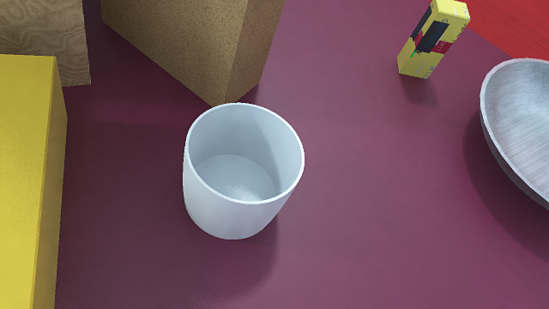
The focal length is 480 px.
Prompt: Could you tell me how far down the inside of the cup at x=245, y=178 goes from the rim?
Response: roughly 1.7 inches

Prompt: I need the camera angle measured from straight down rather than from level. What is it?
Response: roughly 36 deg

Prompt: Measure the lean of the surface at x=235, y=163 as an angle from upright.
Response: roughly 90 deg

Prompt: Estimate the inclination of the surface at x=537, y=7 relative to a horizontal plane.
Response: roughly 90 deg

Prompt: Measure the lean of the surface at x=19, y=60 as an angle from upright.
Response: roughly 90 deg

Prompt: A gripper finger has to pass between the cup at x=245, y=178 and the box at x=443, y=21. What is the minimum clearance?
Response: roughly 5.7 inches

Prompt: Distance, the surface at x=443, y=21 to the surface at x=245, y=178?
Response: roughly 6.8 inches

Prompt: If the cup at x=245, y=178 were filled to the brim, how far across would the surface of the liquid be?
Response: roughly 2.2 inches

